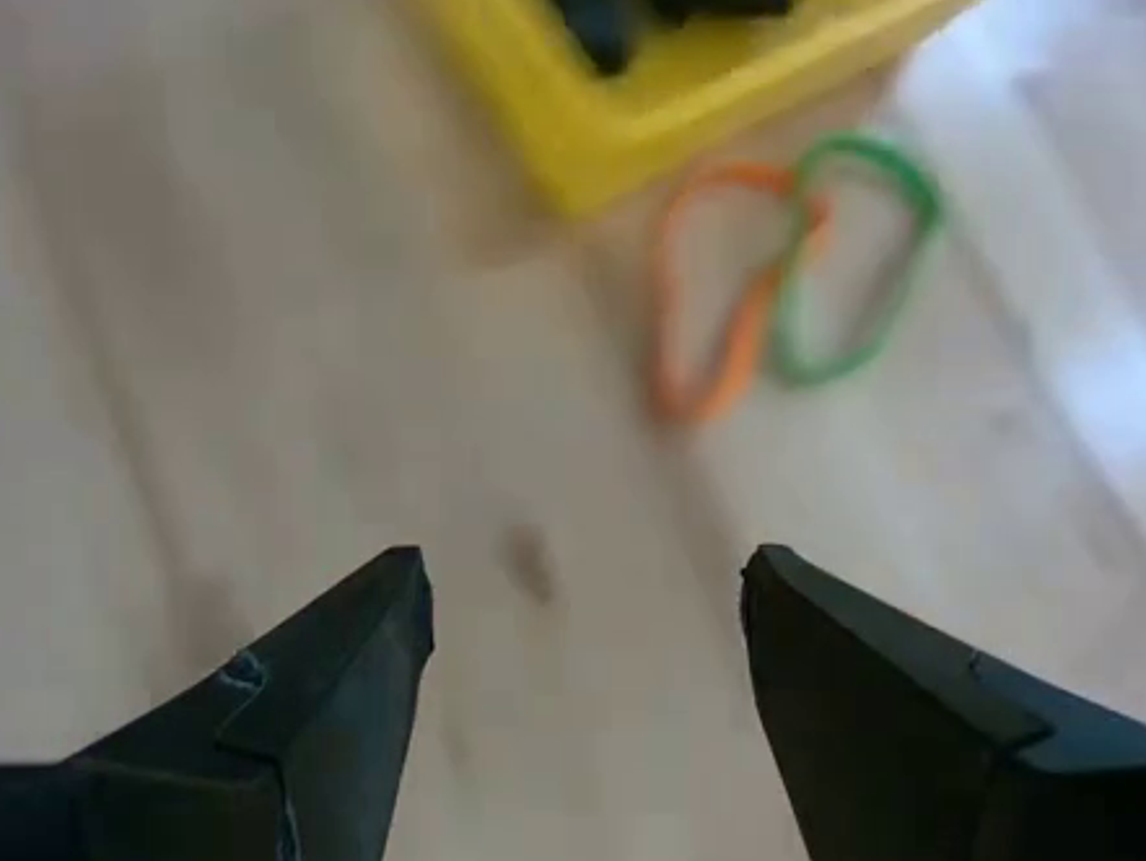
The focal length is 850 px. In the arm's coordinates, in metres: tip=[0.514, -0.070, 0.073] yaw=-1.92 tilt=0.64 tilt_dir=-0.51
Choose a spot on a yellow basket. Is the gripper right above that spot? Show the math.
Yellow basket: at (602, 130)
Where the gripper would land: (528, 627)
Offset right in the picture ≈ 0.006 m
Offset up in the picture ≈ 0.081 m
Picture right, in the arm's axes = (cos(yaw), sin(yaw)) = (cos(-1.92), sin(-1.92)) = (-0.342, -0.940)
Picture up, in the arm's axes = (-sin(yaw), cos(yaw)) = (0.940, -0.342)
Move = offset right × picture right + offset up × picture up = 0.006 × (-0.342, -0.940) + 0.081 × (0.940, -0.342) = (0.074, -0.033) m
New position = tip + move = (0.514, -0.070) + (0.074, -0.033) = (0.588, -0.103) m
Length of the move = √(0.074² + (-0.033)²) = 0.081 m
Lined up (within 0.02 m)? 0.081 ≥ 0.02, so no
